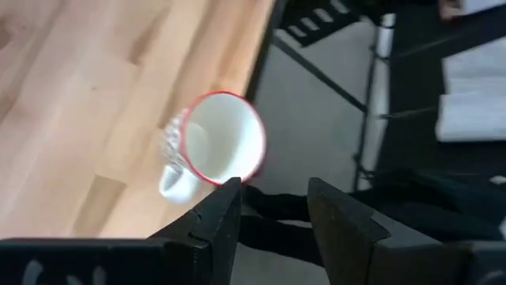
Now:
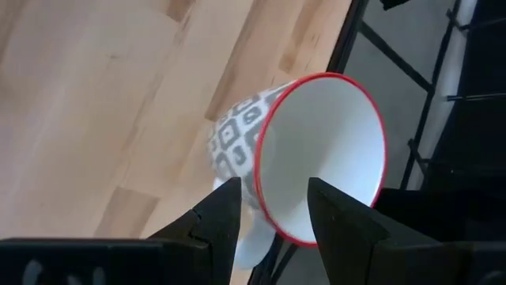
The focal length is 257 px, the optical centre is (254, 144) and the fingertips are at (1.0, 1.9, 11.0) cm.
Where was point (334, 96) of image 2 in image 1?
[228, 107]
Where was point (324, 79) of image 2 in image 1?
[217, 95]
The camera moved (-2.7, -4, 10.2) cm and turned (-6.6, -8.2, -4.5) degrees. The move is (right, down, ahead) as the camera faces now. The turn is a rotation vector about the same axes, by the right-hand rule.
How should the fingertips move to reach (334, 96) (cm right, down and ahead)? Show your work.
Match in image 1: (228, 107)
Lens distortion: small
With the camera's turn undone = (228, 107) rotated by (6.6, 8.2, 4.5) degrees = (269, 76)
Disparity in x = 269 - 334 = -65 px
Pixels from centre = 269 - 254 = 15 px
Depth = (focal length · move right - pixels from centre · move ahead) / disparity = (257 · (-2.7) - 15 · 10.2) / (-65) = (-693.9 - 153) / (-65) = -846.9 / (-65) = 13.0 cm
Right of the camera = (x - centre x) · depth / focal length = (334 - 254) · 13.0 / 257 = 4.0 cm
Down from the camera = (y - centre y) · depth / focal length = (96 - 144) · 13.0 / 257 = -2.4 cm
Offset = (right, down, depth) - fingertips = (4.0, -2.4, 13.0) - (1.0, 1.9, 11.0) = (3.0, -4.3, 2.0) cm
Is that point where the fingertips would close? no
